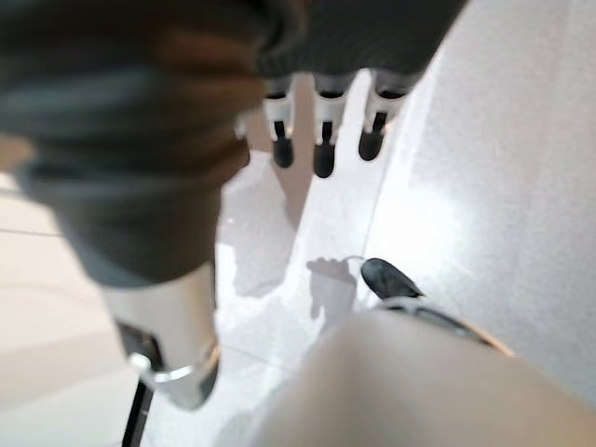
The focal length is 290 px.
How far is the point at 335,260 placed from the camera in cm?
63.8

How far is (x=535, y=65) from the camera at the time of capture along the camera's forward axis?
0.580m

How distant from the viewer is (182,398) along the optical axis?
9.3cm

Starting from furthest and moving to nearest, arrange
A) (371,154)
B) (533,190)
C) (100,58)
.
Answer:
1. (533,190)
2. (371,154)
3. (100,58)

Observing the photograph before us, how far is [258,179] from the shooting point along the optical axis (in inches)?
27.12

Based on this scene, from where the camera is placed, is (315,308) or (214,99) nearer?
(214,99)

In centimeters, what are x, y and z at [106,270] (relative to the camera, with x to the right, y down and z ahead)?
(-4.2, 0.8, 6.9)

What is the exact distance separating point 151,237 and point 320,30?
0.060m

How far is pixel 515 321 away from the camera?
561 mm

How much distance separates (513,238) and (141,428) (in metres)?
0.811

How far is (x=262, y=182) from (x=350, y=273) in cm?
28.9

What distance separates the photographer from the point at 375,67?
0.277ft

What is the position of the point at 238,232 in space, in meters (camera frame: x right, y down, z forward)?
(-0.107, -0.013, 0.696)

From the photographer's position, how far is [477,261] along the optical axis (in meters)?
0.581

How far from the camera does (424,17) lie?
0.070 metres

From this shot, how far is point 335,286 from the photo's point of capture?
0.635m

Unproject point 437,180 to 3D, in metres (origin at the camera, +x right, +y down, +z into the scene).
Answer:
(0.315, -0.118, 0.606)

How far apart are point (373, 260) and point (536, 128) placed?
40.3 cm

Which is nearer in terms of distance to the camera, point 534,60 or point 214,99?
point 214,99

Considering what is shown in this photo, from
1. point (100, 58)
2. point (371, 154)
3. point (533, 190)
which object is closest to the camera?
point (100, 58)

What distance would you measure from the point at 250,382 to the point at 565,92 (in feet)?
2.897

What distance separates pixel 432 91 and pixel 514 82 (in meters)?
0.153

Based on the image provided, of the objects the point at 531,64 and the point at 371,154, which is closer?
the point at 371,154
